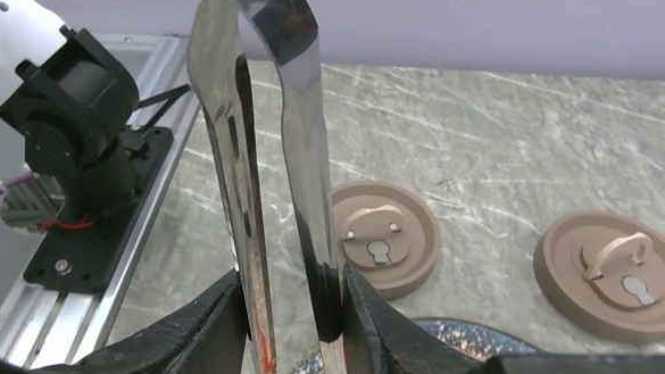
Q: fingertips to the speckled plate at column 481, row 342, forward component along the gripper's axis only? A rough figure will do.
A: 6 centimeters
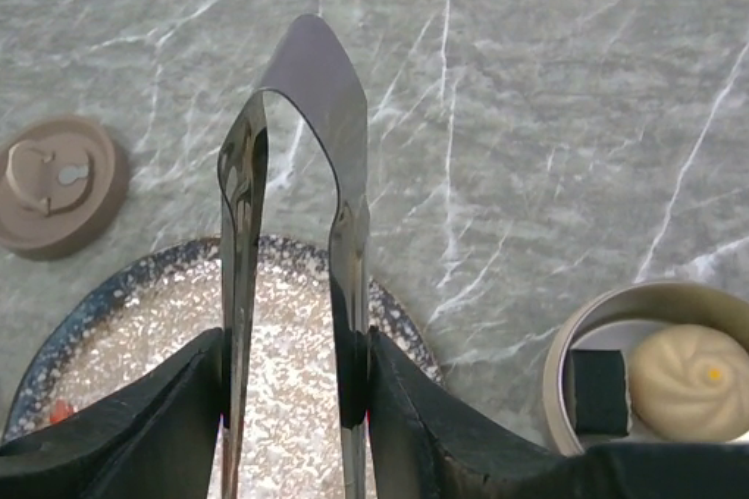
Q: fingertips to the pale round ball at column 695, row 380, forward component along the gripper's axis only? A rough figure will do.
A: 5 centimeters
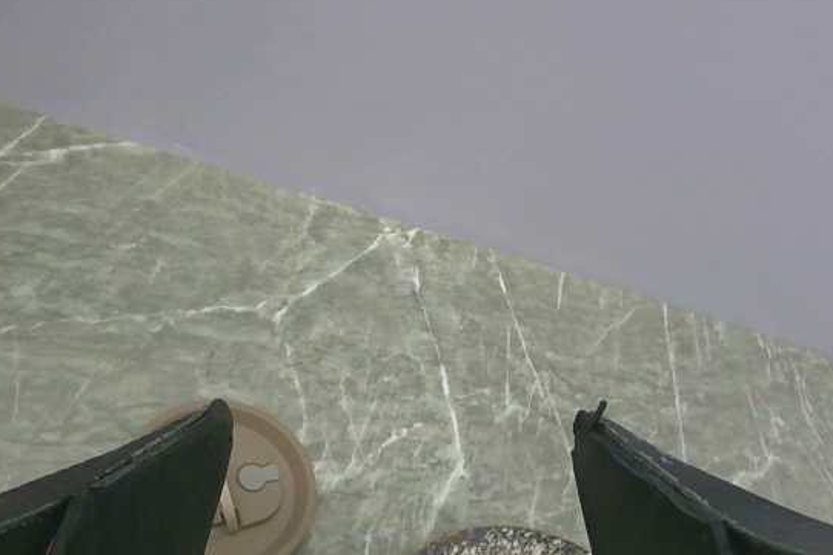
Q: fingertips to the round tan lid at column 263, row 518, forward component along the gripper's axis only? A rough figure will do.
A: 7 centimeters
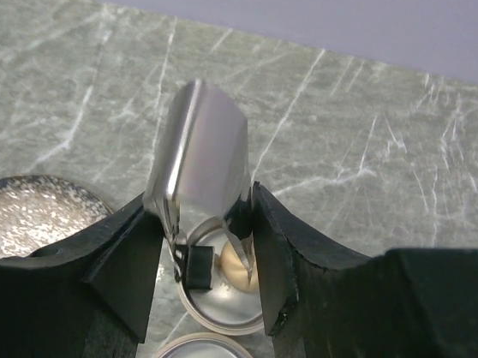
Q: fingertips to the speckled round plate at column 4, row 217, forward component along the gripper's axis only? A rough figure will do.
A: 10 centimeters
